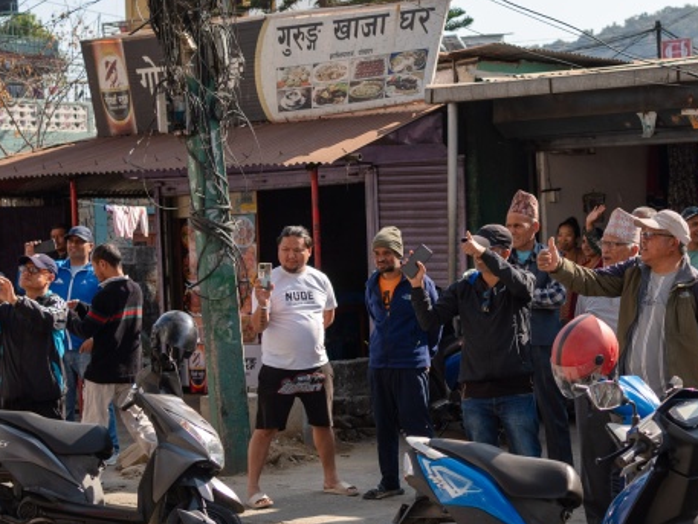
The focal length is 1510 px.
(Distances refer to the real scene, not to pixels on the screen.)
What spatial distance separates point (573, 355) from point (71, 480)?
4.27m

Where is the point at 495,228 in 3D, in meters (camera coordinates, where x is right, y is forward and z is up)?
(0.85, 8.69, 0.19)

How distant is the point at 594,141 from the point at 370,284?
418cm

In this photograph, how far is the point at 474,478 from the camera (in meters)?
6.70

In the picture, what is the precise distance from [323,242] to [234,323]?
517 centimetres

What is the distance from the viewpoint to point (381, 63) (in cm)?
1481

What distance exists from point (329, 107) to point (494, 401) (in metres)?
6.98

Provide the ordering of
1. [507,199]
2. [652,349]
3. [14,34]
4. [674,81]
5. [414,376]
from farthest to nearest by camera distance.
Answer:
[14,34]
[507,199]
[674,81]
[414,376]
[652,349]

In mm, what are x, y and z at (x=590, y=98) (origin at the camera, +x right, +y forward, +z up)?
(2172, 13457, 1479)

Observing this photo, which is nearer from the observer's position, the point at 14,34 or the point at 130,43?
the point at 130,43

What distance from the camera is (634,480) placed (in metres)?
5.43

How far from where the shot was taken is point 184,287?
19023 mm

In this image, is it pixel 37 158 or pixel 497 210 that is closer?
pixel 497 210

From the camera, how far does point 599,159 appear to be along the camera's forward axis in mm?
14999

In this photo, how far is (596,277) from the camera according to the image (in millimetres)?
8357

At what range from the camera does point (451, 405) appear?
1249cm

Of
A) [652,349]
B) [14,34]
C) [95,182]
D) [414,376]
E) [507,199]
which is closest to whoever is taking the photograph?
[652,349]

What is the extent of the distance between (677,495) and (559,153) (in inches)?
372

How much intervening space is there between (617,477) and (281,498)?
14.1ft

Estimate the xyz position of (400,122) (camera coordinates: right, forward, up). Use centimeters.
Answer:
(48, 1384, 127)

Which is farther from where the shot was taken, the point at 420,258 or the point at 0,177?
the point at 0,177

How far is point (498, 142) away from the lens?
47.4 ft

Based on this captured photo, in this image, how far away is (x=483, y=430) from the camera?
8.84 metres
